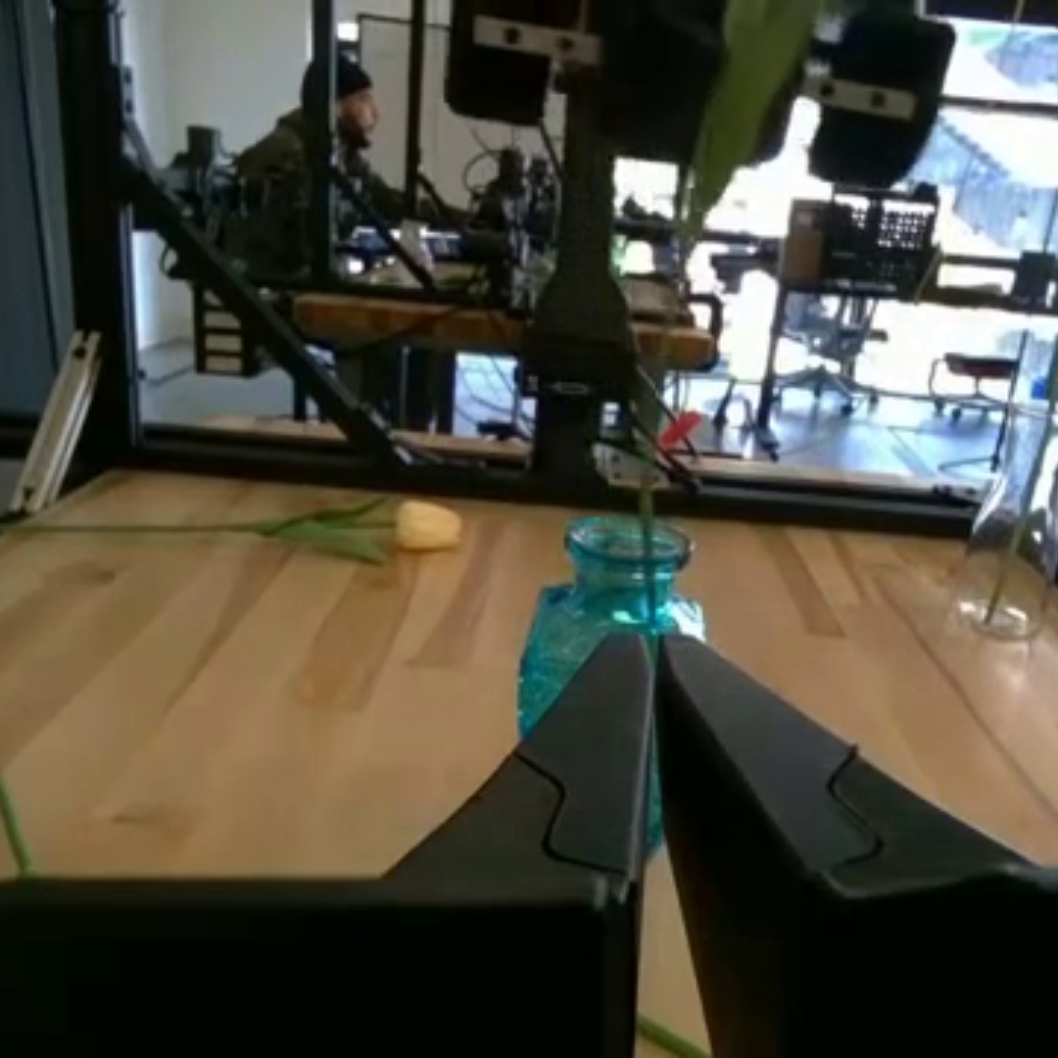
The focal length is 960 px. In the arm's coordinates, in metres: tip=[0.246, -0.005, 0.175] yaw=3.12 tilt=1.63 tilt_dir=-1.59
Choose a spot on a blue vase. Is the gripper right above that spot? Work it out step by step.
Blue vase: at (595, 606)
Where the gripper would land: below the picture
Offset right in the picture ~ 0.002 m
Offset up in the picture ~ 0.217 m
Picture right, in the arm's axes = (cos(yaw), sin(yaw)) = (cos(3.12), sin(3.12)) = (-1.000, 0.022)
Picture up, in the arm's axes = (-sin(yaw), cos(yaw)) = (-0.022, -1.000)
Move = offset right * picture right + offset up * picture up = 0.002 * (-1.000, 0.022) + 0.217 * (-0.022, -1.000) = (-0.007, -0.217) m
Goal = tip + move = (0.246, -0.005) + (-0.007, -0.217) = (0.239, -0.222) m
Distance to move = sqrt((-0.007)**2 + (-0.217)**2) = 0.217 m
Lined up (within 0.02 m)? 0.217 >= 0.02, so no
